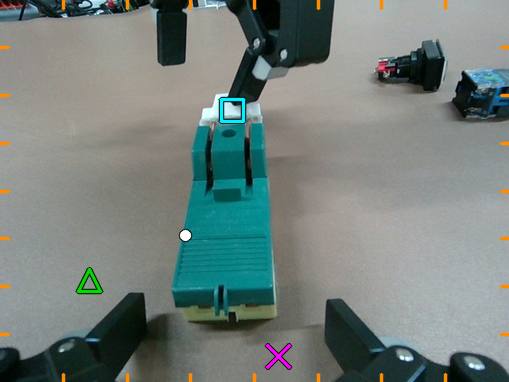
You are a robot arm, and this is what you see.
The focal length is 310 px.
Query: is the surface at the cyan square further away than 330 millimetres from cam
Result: no
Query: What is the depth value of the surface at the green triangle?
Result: 167 millimetres
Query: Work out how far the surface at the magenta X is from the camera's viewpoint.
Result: 134 millimetres
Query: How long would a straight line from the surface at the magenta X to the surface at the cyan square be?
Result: 143 millimetres
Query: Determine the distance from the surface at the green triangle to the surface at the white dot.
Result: 66 millimetres
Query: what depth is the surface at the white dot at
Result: 148 millimetres
